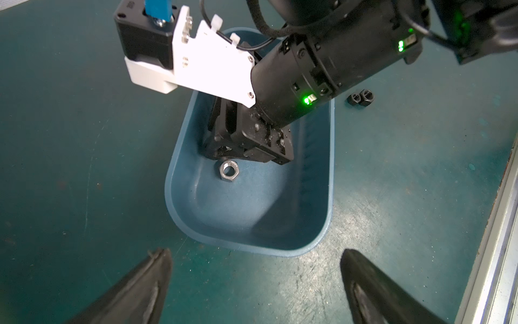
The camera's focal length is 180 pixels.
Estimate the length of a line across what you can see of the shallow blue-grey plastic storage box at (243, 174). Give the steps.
Real span ≈ 16.5 cm
Endpoints: (168, 169), (333, 180)
Span in pixels = √((333 - 168)² + (180 - 169)²) = 165 px
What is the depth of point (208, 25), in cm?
14.0
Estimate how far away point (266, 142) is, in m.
0.153
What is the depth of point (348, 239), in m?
0.241
